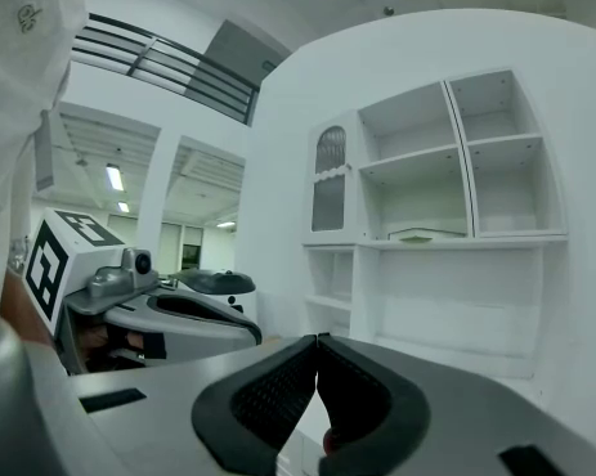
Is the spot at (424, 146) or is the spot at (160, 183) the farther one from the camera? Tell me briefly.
The spot at (160, 183).
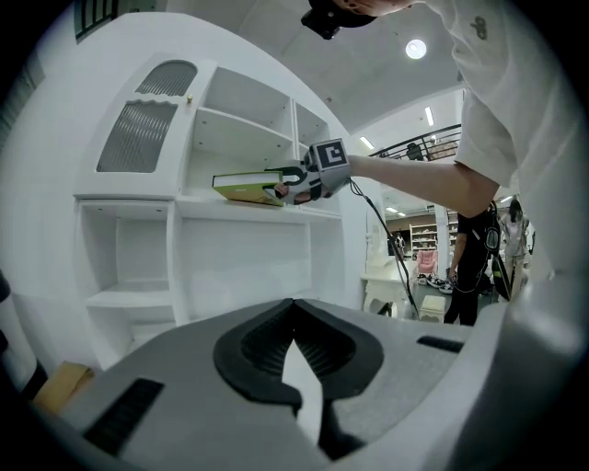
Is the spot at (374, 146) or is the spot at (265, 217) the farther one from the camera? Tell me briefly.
The spot at (374, 146).
